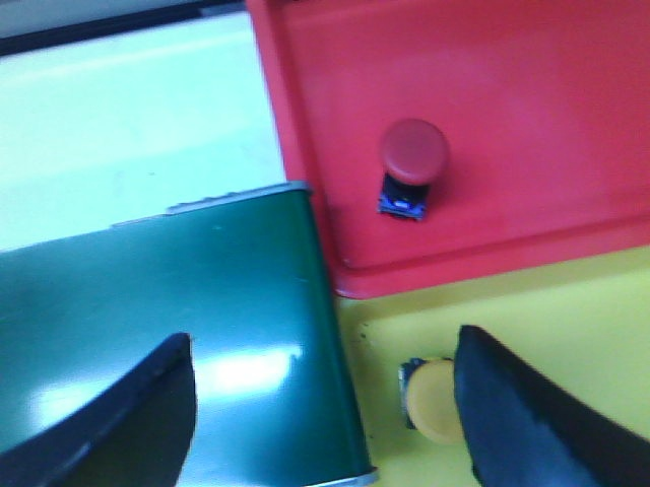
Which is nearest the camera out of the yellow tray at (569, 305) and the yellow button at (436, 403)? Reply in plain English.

The yellow button is nearer the lens.

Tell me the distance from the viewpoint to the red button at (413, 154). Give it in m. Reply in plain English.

0.278 m, roughly.

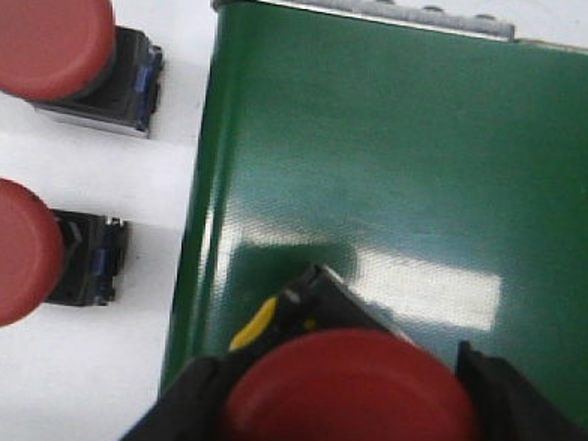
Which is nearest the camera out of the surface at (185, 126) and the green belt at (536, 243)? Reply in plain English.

The green belt at (536, 243) is nearer the lens.

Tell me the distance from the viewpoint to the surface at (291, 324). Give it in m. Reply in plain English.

0.143 m, roughly.

